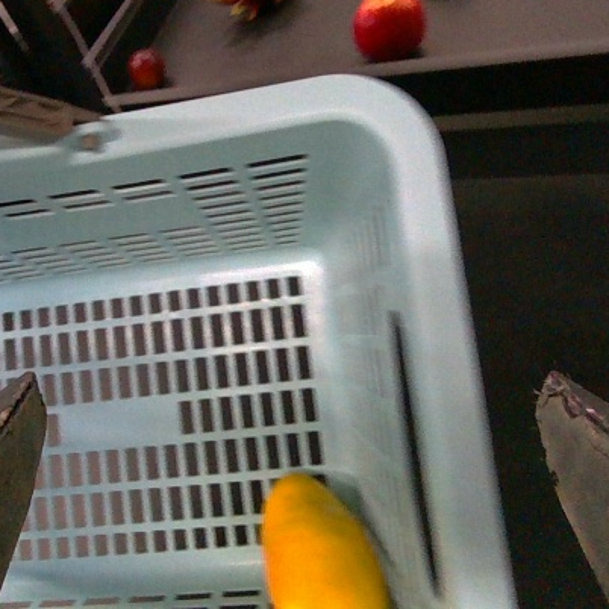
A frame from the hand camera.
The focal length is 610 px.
Prompt: Is the basket at (x=197, y=140) at a distance of less than 10 inches from the tips of the gripper fingers? Return a boolean.
Response: True

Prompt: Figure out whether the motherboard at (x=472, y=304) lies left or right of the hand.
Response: The camera can't see the motherboard from here.

